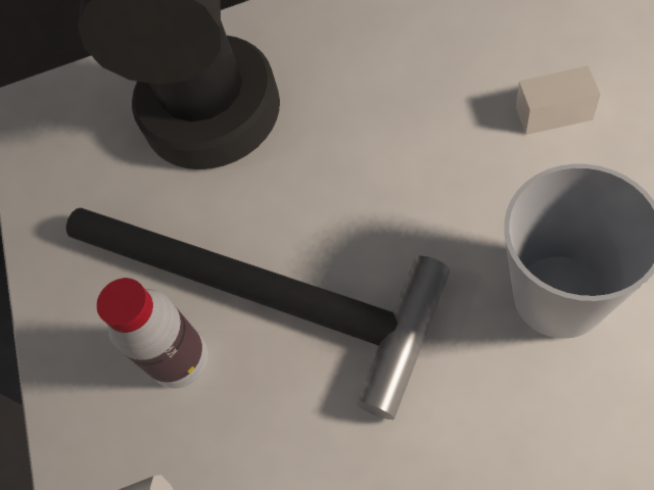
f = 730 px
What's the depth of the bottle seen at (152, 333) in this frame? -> About 44.4 centimetres from the camera.
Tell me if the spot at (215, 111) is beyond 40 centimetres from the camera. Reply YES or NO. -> YES
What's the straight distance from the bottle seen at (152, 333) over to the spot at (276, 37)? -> The distance is about 32.2 centimetres.
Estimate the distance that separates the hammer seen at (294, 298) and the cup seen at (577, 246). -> approx 19.7 centimetres
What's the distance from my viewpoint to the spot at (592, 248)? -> Depth: 49.3 centimetres.
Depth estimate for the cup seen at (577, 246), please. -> Roughly 50.0 centimetres from the viewpoint.
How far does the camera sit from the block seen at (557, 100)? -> Around 54.2 centimetres.
